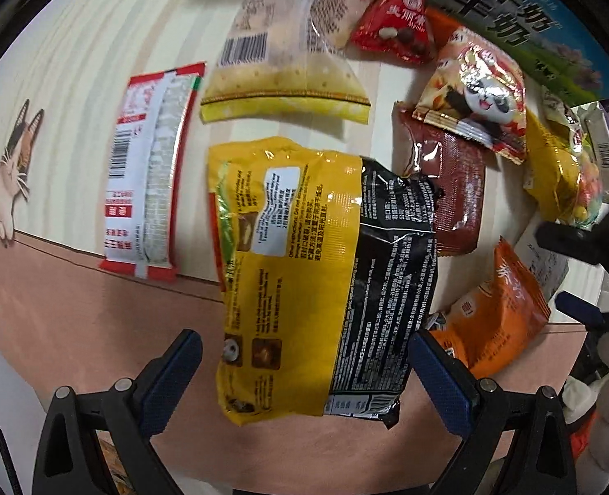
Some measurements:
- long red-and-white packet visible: Yep.
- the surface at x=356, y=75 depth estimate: 122mm.
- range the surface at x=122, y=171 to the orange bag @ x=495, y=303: 237mm.
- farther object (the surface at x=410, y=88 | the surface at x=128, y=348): The surface at x=128, y=348.
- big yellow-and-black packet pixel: x=315, y=274
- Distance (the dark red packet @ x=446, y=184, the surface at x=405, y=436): 212mm.
